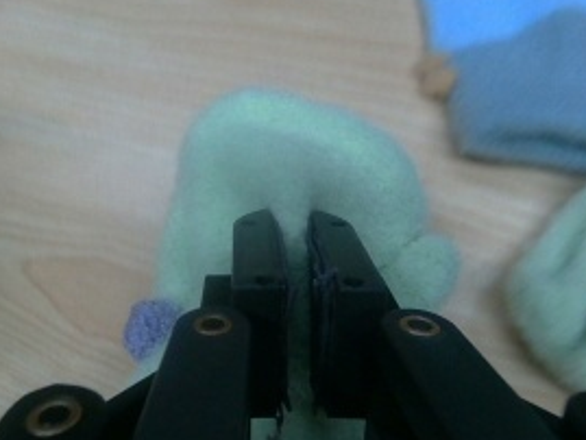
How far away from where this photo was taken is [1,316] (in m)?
0.14

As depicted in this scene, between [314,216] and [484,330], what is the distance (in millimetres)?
72

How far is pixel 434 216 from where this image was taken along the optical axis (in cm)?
15.2

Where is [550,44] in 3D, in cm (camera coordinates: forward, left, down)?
(16.7, -8.4, -5.8)

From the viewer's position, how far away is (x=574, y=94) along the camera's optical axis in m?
0.15

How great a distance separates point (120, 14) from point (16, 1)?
0.170 feet

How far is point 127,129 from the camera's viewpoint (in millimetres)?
167

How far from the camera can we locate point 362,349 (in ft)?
0.24

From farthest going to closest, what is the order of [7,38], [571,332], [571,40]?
1. [7,38]
2. [571,40]
3. [571,332]

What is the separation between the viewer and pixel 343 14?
19.3 centimetres

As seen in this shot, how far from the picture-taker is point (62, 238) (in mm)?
147

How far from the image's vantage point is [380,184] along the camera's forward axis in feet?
0.31

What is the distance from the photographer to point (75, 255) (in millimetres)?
144

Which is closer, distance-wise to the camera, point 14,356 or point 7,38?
point 14,356

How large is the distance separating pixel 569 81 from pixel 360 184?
0.332 feet

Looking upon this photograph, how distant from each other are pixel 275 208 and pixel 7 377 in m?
0.10

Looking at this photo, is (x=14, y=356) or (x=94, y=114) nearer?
(x=14, y=356)

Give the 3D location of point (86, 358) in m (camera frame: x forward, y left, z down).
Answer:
(0.130, 0.060, 0.040)

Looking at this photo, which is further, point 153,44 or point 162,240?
point 153,44

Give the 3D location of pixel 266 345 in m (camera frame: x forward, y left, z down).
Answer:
(0.071, 0.004, 0.019)

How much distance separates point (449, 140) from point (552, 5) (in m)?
0.06

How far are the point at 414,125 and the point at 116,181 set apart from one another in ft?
0.34

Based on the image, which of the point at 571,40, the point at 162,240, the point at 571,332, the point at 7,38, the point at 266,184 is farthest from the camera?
the point at 7,38
